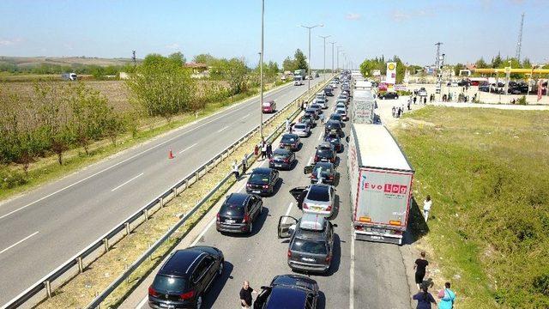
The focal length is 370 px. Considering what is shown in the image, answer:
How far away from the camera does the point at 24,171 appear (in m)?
29.2

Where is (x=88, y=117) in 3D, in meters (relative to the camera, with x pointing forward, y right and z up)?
(39.47, -19.61, 3.94)

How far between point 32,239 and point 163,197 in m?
6.12

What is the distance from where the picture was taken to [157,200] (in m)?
19.5

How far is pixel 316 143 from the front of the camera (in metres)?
35.5

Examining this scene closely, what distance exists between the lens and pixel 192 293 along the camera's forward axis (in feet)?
37.1

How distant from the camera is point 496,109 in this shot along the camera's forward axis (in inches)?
2436

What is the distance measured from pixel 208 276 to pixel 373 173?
7873mm

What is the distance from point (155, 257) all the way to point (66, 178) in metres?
16.1

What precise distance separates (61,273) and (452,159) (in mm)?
29183

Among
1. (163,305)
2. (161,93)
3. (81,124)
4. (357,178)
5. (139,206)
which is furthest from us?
(161,93)

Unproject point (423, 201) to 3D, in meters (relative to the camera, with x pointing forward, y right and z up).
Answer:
(22.55, 8.98, -2.82)

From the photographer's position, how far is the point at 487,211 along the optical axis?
21.8 meters

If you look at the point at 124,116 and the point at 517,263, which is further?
the point at 124,116

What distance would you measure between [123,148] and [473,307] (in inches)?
1252

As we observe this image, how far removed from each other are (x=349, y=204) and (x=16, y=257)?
1598cm

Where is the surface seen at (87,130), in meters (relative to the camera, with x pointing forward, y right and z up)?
(39.69, -19.81, 2.60)

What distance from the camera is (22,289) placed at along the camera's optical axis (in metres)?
13.0

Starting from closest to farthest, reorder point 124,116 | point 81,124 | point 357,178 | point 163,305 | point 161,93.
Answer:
point 163,305 → point 357,178 → point 81,124 → point 124,116 → point 161,93

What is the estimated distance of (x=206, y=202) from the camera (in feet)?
68.9

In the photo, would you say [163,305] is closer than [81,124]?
Yes

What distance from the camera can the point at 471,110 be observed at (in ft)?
198

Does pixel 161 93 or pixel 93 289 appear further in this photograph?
pixel 161 93
